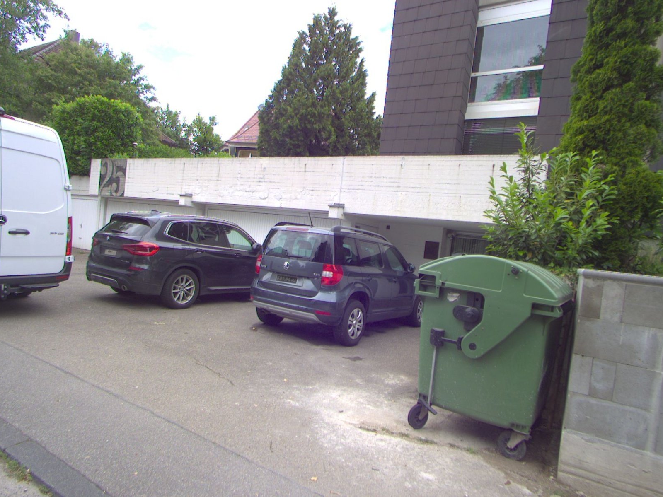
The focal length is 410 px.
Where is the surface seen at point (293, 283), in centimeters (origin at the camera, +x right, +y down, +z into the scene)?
(-55, 49, 587)

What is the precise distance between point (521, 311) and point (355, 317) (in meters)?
3.27

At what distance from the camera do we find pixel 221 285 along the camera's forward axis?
7.93 m

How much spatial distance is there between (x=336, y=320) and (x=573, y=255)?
2.92 metres

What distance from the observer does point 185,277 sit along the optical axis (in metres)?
7.20

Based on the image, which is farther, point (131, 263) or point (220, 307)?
point (220, 307)

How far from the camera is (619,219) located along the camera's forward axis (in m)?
4.25

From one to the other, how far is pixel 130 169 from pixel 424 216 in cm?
1067

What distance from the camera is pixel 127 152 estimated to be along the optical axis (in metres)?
16.2

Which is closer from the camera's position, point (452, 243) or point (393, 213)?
point (393, 213)

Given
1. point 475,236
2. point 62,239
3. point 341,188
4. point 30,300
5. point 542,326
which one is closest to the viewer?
point 542,326

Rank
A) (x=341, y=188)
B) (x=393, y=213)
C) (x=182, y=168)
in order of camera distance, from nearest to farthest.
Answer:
(x=393, y=213) → (x=341, y=188) → (x=182, y=168)

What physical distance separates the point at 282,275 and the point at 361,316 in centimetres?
131

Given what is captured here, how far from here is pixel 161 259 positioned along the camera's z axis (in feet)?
22.3

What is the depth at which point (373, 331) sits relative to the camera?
23.7ft

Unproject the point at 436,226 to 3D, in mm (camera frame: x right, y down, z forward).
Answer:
(2763, -547, 10805)

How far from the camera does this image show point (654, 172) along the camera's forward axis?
420 cm

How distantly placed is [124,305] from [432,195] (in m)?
6.38

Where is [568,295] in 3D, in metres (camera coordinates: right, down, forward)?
(1.76, 0.34, 3.07)

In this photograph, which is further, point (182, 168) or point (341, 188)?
point (182, 168)

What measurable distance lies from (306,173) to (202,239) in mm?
3723

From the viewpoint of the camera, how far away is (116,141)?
15.7 metres

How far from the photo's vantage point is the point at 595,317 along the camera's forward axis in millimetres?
2729
